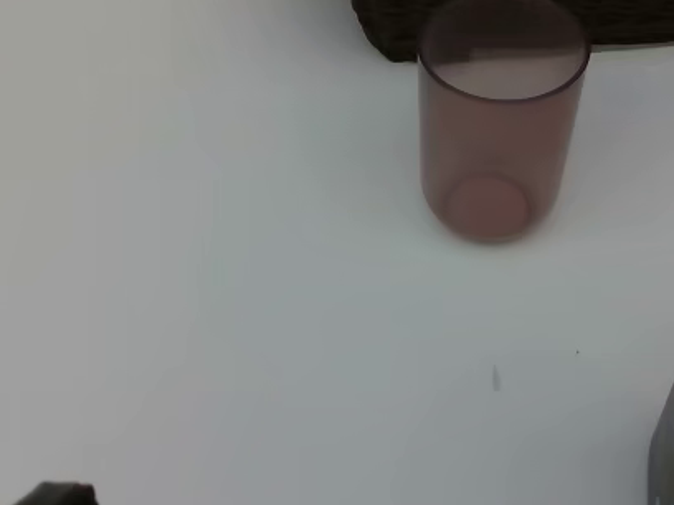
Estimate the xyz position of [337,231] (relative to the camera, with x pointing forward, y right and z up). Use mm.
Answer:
(448, 0, 9)

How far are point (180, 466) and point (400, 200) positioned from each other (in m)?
0.158

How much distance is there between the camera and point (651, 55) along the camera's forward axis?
51.3 cm

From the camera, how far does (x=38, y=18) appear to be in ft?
1.832

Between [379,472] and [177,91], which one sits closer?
[379,472]

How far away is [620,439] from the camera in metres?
0.372

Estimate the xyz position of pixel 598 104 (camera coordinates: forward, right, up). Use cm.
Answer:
(49.2, 13.0, 7.3)

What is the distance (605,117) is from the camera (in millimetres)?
486

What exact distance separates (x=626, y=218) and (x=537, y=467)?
13.4cm

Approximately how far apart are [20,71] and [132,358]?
19.7cm

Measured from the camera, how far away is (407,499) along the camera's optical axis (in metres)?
0.362

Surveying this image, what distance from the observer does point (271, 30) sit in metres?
0.543

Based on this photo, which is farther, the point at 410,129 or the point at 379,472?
the point at 410,129

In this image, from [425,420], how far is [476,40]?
15.0 cm

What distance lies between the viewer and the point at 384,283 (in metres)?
0.428

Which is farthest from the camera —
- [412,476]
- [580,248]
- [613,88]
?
[613,88]

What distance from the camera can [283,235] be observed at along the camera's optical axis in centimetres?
44.8

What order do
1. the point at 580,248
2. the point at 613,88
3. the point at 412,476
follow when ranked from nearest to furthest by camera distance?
the point at 412,476
the point at 580,248
the point at 613,88

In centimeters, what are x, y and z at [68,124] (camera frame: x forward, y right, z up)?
(50.3, -13.1, 6.2)

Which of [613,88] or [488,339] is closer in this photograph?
[488,339]

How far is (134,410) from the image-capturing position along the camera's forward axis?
394mm

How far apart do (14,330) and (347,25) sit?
0.784 ft

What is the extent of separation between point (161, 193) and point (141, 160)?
0.025 m
